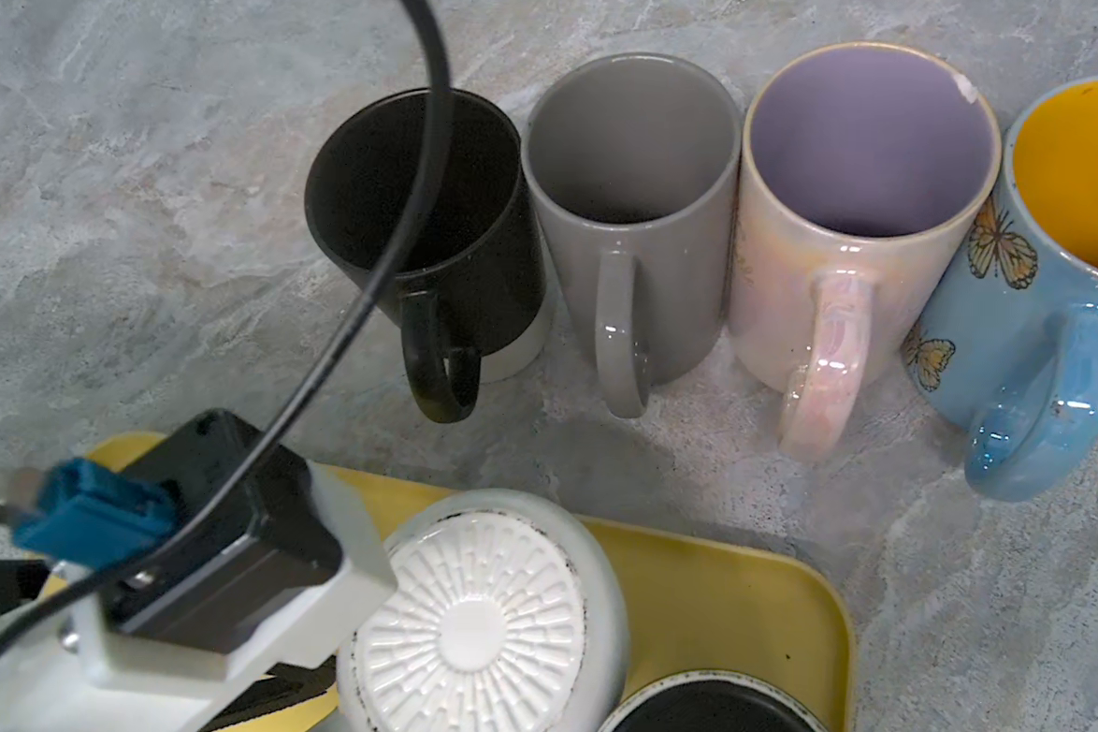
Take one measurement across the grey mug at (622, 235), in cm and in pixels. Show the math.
Real size ≈ 13.0 cm
Edge pixels: (607, 404), (640, 53)
Size in pixels = sqrt((640 - 607)^2 + (404 - 53)^2) = 353 px
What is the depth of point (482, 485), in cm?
30.9
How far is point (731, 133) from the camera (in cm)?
23.3
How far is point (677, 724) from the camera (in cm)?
17.0
